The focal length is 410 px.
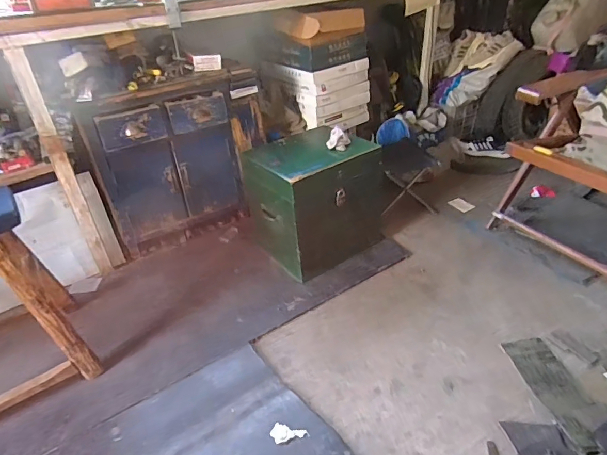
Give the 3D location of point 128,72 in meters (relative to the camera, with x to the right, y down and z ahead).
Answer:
(-0.498, -0.439, 1.173)

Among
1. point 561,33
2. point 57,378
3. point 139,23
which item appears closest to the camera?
point 57,378

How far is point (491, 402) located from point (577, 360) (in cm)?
23.0

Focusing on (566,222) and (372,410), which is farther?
(566,222)

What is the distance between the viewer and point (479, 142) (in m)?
1.82

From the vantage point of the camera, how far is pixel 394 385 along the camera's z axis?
99.4cm

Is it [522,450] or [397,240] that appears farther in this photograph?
[397,240]

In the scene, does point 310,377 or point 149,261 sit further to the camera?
point 149,261

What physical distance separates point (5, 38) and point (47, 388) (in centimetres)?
82.7

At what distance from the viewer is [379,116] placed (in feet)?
5.65

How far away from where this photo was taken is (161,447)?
884mm

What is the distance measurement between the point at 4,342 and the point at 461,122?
5.954 ft

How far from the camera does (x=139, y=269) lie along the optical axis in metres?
1.39

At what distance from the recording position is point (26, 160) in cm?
114.1

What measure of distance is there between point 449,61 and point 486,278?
1.00 metres

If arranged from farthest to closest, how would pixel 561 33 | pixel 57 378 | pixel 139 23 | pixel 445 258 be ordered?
pixel 561 33 > pixel 445 258 > pixel 139 23 > pixel 57 378

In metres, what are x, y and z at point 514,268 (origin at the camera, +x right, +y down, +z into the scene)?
(0.635, 0.124, 1.244)

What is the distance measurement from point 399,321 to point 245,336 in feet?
1.43

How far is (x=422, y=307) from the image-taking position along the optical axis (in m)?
1.20

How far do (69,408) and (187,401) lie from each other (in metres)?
0.28

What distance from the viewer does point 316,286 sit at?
1.26 m

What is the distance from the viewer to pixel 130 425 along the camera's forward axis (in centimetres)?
91.2

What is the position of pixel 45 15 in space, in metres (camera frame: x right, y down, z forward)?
(-0.614, -0.503, 0.981)
